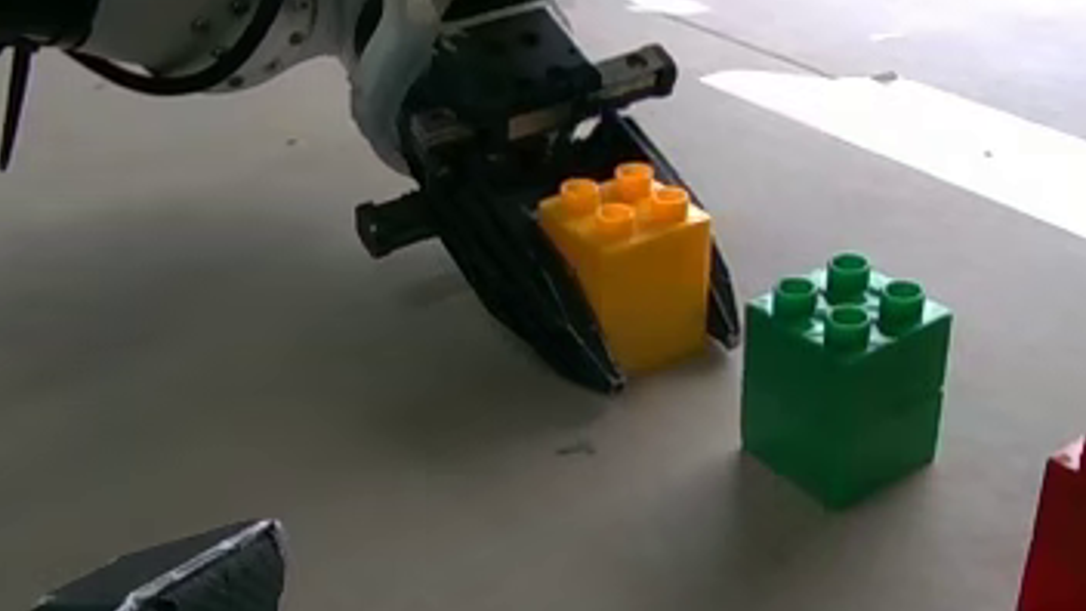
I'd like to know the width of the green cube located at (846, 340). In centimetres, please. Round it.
4
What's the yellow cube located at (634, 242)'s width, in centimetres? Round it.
4
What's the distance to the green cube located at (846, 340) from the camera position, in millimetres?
240
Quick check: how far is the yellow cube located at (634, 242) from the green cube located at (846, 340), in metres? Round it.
0.08
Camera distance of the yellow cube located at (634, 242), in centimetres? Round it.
30
